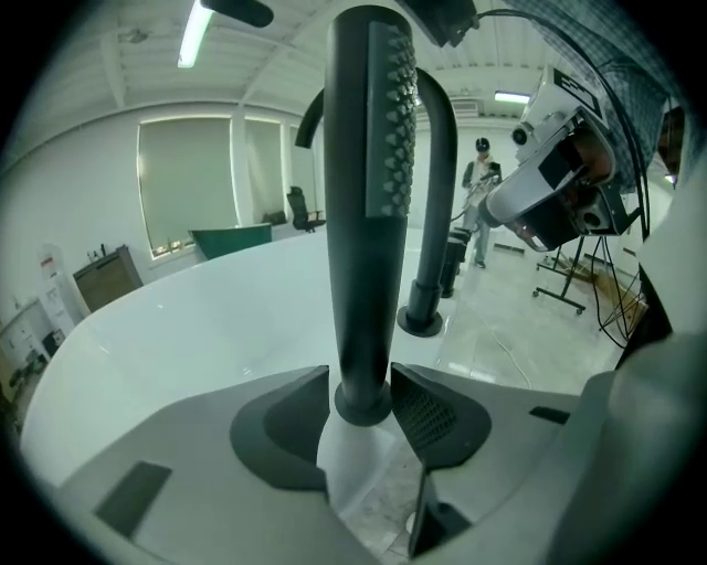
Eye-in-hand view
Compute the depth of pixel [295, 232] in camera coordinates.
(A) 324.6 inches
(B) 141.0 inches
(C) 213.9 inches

(B)

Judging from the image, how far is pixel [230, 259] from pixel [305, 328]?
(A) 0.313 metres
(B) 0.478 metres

(B)

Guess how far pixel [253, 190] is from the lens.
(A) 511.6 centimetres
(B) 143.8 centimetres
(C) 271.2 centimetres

(C)

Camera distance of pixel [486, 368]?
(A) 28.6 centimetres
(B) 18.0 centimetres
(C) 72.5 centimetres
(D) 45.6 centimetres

(C)

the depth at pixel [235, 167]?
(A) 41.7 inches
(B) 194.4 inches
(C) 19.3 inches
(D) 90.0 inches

(D)

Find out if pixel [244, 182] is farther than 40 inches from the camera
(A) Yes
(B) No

(A)

